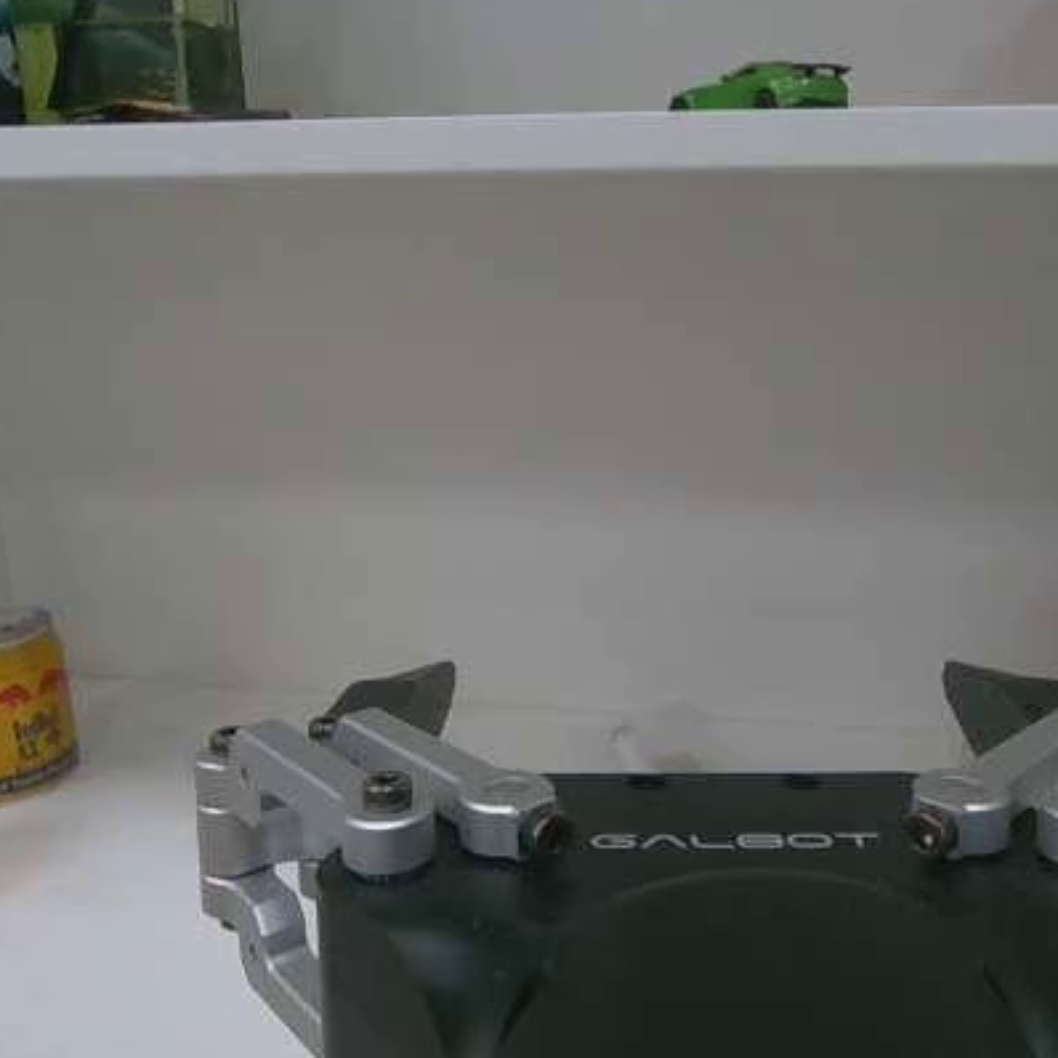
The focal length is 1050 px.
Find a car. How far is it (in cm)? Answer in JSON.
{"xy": [758, 86], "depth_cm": 41.2}
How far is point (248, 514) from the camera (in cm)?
66.7
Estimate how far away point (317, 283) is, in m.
0.623
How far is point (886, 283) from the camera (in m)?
0.575
